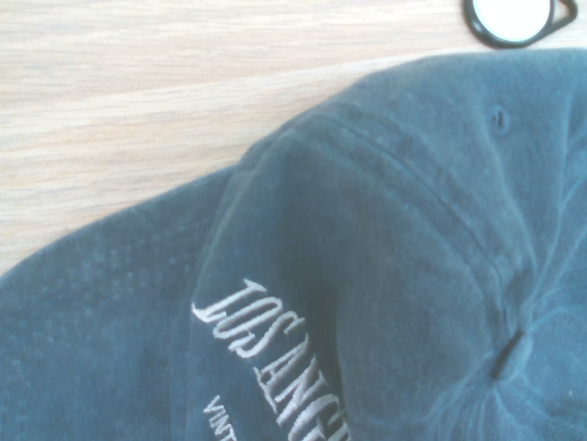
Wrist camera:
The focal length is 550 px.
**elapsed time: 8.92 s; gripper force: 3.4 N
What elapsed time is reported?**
The reported elapsed time is 8.92 s.

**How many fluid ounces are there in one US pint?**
16 fluid ounces

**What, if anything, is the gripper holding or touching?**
No gripper is visible in the photo, and nothing is seen being held.

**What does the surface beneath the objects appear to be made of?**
The surface appears to be made of light-coloured wood or a wood-effect material.

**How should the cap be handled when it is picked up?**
It should be gripped gently by a fold of the fabric or by the brim so that its shape is not crushed.

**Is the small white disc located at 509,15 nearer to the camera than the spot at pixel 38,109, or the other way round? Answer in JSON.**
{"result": "spot at pixel 38,109"}

